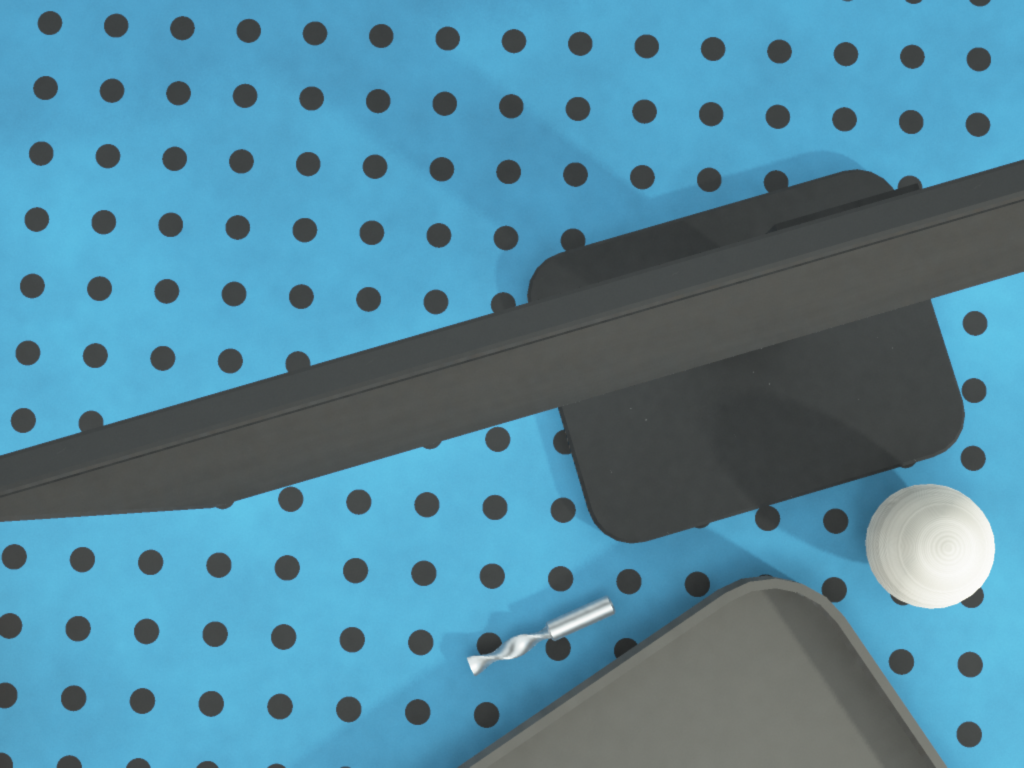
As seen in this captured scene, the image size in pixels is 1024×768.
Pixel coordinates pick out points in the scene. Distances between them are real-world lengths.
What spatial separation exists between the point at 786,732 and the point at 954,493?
163mm

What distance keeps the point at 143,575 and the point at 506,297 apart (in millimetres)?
258

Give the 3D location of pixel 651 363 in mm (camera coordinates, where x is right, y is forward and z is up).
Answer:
(54, 529, 8)

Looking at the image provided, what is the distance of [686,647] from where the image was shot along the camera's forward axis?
76.8 centimetres

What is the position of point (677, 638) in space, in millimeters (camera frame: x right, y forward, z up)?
(93, 768, -142)

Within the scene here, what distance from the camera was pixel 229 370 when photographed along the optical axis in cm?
78.3

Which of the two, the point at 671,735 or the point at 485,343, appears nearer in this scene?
the point at 485,343

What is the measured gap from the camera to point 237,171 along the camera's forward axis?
2.596 feet

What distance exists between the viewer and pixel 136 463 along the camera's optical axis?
331mm

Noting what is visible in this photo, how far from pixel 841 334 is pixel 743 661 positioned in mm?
192

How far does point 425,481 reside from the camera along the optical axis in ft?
2.55

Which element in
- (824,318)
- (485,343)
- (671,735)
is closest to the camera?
(485,343)

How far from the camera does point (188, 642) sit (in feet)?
2.53

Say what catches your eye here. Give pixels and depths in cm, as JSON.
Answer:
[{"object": "ball", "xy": [930, 546], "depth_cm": 71.0}]

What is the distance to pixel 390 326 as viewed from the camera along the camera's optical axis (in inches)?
30.89

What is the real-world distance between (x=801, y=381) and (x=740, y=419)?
41mm

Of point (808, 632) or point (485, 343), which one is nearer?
point (485, 343)

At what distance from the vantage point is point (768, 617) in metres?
0.77
